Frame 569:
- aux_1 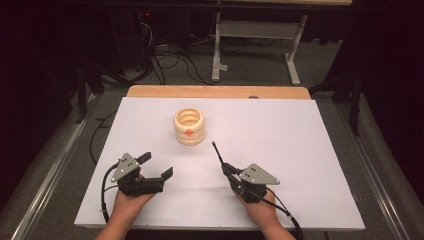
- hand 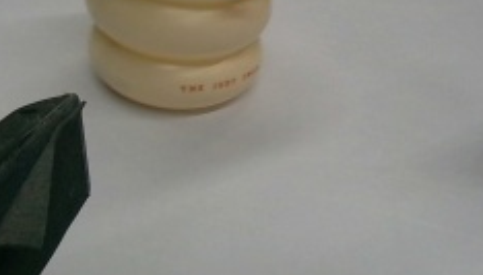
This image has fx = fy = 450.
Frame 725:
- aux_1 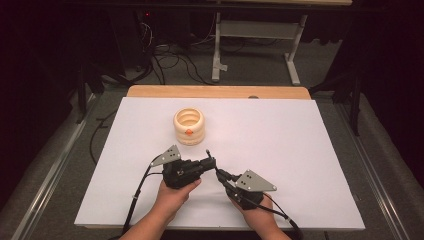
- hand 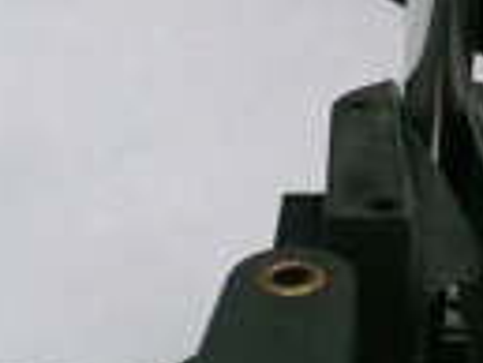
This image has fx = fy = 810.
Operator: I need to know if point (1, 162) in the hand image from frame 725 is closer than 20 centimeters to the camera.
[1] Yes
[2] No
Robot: 2
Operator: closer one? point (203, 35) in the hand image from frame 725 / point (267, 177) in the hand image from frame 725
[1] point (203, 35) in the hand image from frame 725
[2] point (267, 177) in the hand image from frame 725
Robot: 2
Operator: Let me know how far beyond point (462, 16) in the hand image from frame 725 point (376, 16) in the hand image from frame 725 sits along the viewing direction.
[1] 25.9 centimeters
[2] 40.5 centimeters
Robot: 2
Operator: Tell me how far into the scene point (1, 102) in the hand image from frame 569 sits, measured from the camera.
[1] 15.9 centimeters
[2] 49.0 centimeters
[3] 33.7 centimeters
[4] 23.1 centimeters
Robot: 4
